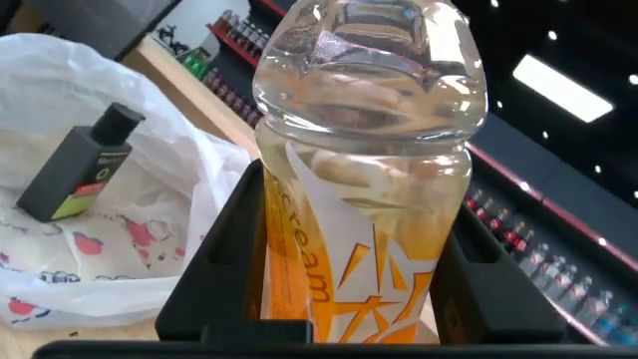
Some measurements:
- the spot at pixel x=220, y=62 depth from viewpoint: 219 centimeters
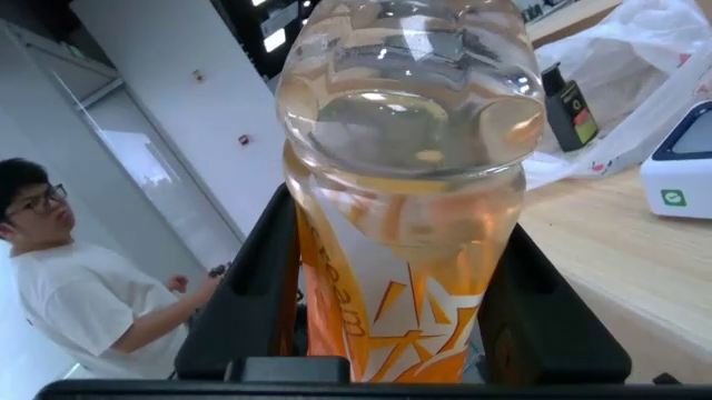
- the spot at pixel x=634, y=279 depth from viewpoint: 30 centimeters
